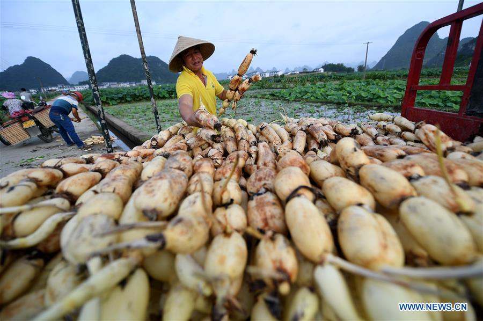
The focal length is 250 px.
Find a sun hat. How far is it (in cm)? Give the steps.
Location: (185, 45)
Edge pixels: (169, 60), (210, 42)
Apparent size = sqrt((210 - 169)^2 + (60 - 42)^2) = 45 px
True size: about 42.2 cm
Depth = focal length * true size / apparent size = 250 * 42.2 / 45 = 234.4 cm
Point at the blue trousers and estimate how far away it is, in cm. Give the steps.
Location: (66, 128)
Edge pixels: (51, 112), (80, 146)
Apparent size = sqrt((80 - 51)^2 + (146 - 112)^2) = 45 px
True size: about 77.2 cm
Depth = focal length * true size / apparent size = 250 * 77.2 / 45 = 428.9 cm
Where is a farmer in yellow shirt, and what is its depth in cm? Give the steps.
Location: (195, 78)
Edge pixels: (187, 37), (200, 126)
Apparent size = sqrt((200 - 187)^2 + (126 - 37)^2) = 90 px
True size: about 85.6 cm
Depth = focal length * true size / apparent size = 250 * 85.6 / 90 = 237.8 cm
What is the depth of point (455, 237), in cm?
102.9
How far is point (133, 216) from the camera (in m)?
1.189
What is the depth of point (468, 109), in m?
1.689
